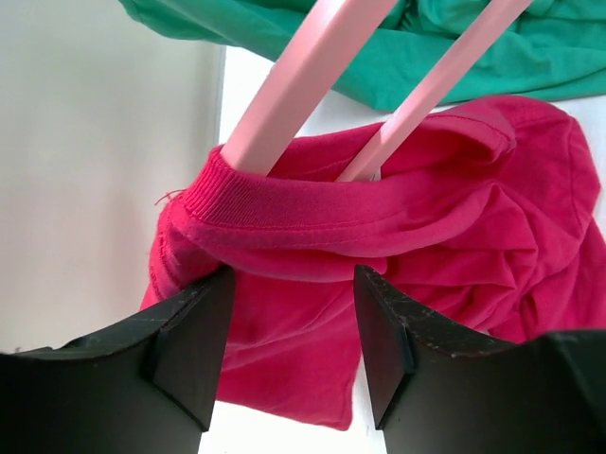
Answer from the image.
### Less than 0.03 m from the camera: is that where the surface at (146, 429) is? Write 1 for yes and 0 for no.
0

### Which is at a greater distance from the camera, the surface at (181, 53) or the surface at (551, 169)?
The surface at (181, 53).

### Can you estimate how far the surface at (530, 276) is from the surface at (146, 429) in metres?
0.259 m.

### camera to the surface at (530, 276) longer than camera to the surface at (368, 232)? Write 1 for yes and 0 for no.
1

